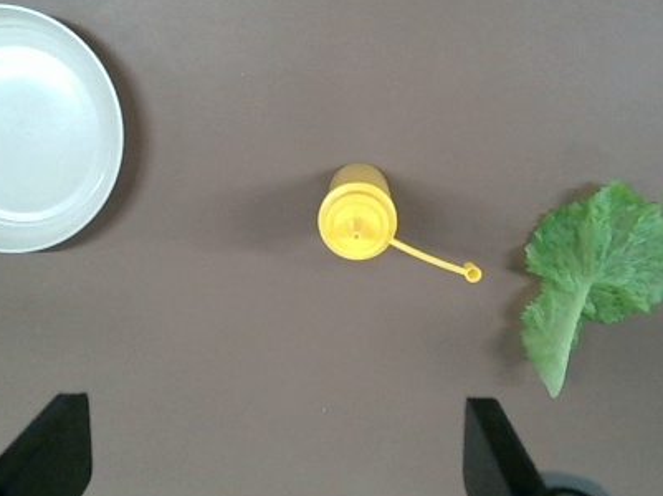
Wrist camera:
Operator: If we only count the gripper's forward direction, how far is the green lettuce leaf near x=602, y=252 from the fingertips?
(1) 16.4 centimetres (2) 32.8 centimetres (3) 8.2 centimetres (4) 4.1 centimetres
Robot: (2)
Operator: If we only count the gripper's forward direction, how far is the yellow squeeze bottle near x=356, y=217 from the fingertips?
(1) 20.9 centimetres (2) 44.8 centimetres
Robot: (1)
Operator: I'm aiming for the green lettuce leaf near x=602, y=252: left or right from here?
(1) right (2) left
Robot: (1)
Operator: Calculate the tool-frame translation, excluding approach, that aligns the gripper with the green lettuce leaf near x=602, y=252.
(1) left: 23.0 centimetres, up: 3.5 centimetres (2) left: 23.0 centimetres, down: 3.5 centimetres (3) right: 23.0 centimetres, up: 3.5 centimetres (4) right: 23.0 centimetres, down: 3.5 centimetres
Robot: (4)
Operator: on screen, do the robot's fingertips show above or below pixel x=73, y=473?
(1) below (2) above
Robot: (2)
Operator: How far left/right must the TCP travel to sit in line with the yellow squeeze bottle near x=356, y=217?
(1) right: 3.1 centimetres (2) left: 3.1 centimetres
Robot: (1)
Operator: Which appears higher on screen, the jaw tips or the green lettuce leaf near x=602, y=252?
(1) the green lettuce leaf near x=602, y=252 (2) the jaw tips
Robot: (1)
